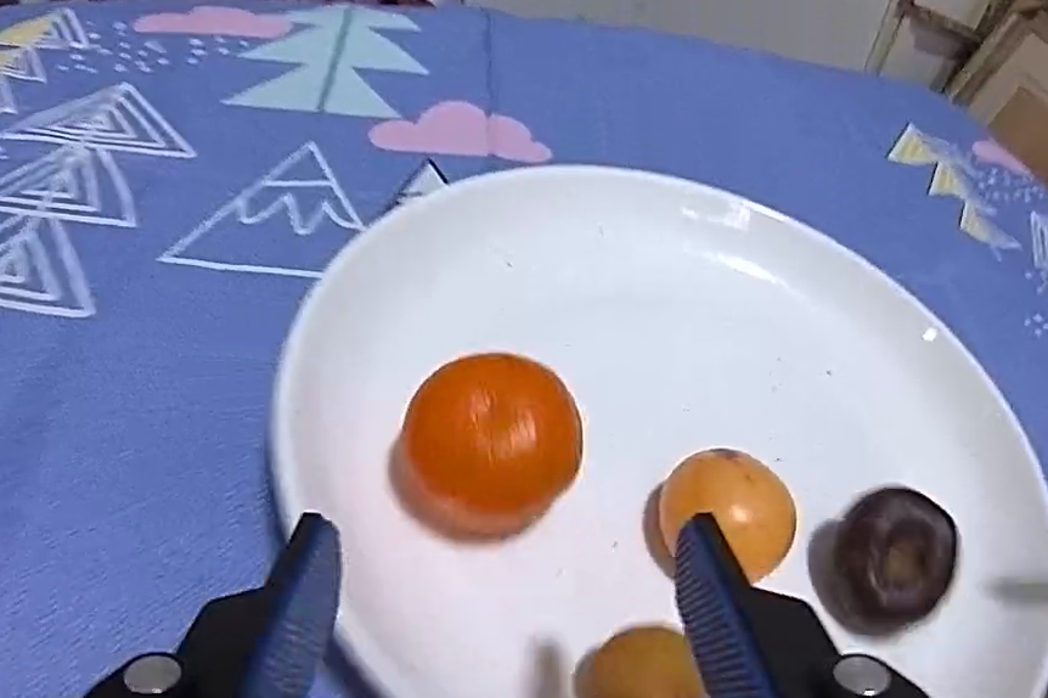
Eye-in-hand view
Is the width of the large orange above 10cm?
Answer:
nope
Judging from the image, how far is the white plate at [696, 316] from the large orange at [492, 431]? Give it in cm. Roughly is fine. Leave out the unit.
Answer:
13
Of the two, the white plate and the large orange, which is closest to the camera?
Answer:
large orange
